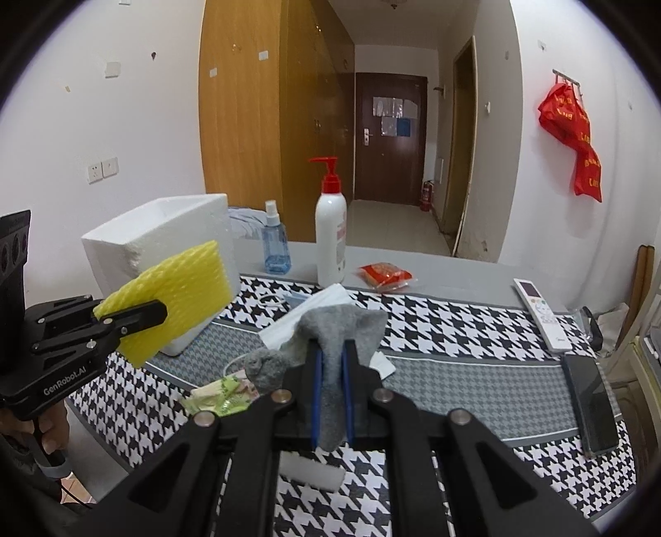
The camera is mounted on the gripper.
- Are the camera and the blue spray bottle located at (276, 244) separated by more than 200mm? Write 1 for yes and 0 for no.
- 1
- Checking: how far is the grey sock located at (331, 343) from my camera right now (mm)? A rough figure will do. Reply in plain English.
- Along the camera's viewing axis, the grey sock located at (331, 343) is 107mm out.
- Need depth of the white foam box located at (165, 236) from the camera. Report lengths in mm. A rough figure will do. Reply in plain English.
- Seen from the camera, the white foam box located at (165, 236) lies at a depth of 230mm.
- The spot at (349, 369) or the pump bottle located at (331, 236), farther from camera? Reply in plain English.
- Measured from the camera, the farther of the spot at (349, 369) and the pump bottle located at (331, 236) is the pump bottle located at (331, 236).
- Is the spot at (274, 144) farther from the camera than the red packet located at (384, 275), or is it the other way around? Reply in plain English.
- From the camera's viewpoint, the farther of the spot at (274, 144) and the red packet located at (384, 275) is the spot at (274, 144).
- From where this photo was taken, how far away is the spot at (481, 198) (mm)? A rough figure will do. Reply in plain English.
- The spot at (481, 198) appears at a camera distance of 1452mm.
